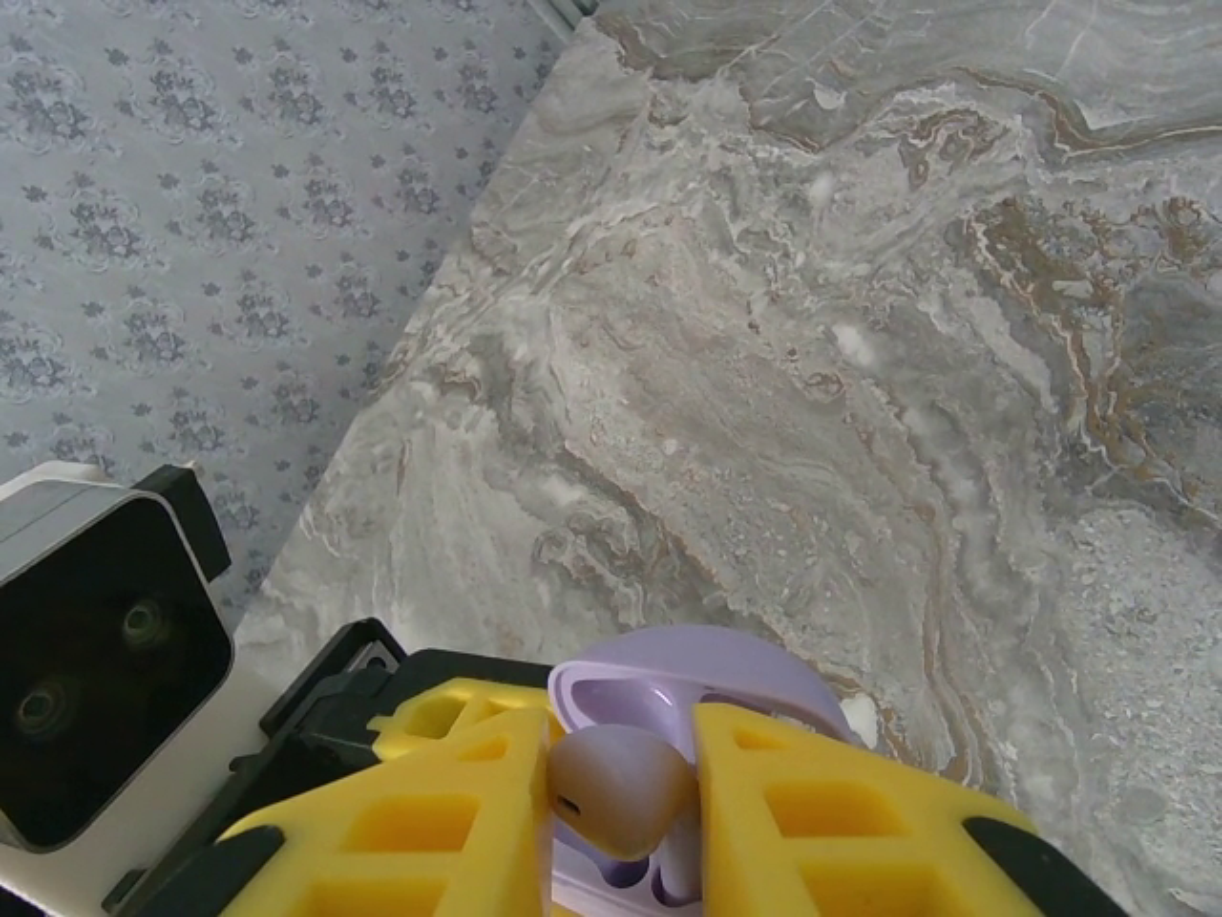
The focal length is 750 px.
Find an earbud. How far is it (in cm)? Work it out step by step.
Location: (615, 793)
Edge pixels: (603, 851), (679, 753)
Size in pixels = √((679 − 603)² + (851 − 753)²) = 124 px
Actual size ≈ 1.4 cm
Depth = focal length × actual size ÷ size in pixels = 750 × 1.4 ÷ 124 = 8.5 cm
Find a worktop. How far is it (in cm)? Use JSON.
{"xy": [802, 344], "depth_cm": 39.6}
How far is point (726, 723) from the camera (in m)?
0.083
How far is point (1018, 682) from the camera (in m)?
0.275
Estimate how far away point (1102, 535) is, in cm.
27.6
